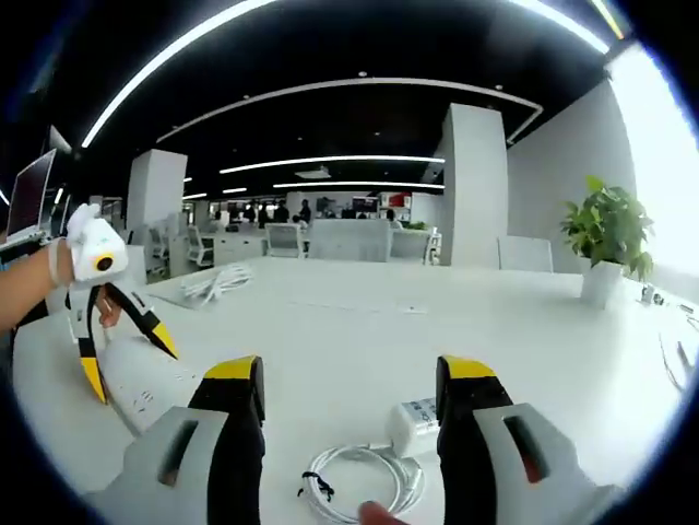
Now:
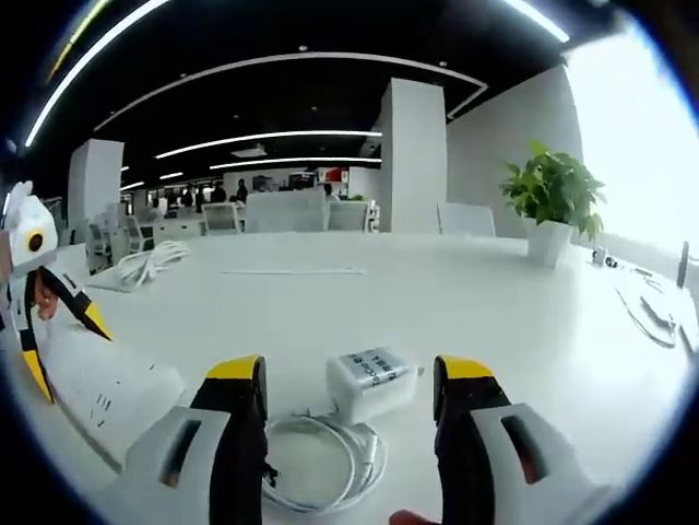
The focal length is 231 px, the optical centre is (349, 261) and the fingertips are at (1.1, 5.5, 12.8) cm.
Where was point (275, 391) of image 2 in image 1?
[338, 425]
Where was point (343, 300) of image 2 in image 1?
[404, 341]
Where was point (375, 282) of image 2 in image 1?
[434, 325]
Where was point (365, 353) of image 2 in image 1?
[424, 401]
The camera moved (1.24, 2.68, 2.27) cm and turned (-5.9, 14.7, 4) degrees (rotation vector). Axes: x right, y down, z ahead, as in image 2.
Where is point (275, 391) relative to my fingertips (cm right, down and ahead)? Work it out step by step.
In image 1: (338, 425)
Lens distortion: too large to triangulate
Depth by eye ≈ 14.3 cm
Right of the camera ≈ -5.4 cm
Down from the camera ≈ 9.5 cm
From the fingertips = (right, down, depth) - fingertips = (-5.4, 9.5, 14.3) - (1.1, 5.5, 12.8) = (-6.5, 4.0, 1.5) cm
Is that point where the fingertips would close? no
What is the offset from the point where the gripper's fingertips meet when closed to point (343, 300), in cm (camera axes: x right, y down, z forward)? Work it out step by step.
In image 1: (404, 341)
Lens distortion: too large to triangulate
Depth by eye ≈ 30.6 cm
Right of the camera = (x - centre x) · depth / focal length = (343 - 349) · 30.6 / 231 = -0.8 cm
Down from the camera = (y - centre y) · depth / focal length = (300 - 261) · 30.6 / 231 = 5.2 cm
From the fingertips = (right, down, depth) - fingertips = (-0.8, 5.2, 30.6) - (1.1, 5.5, 12.8) = (-1.9, -0.3, 17.8) cm
Is that point where the fingertips would close? no
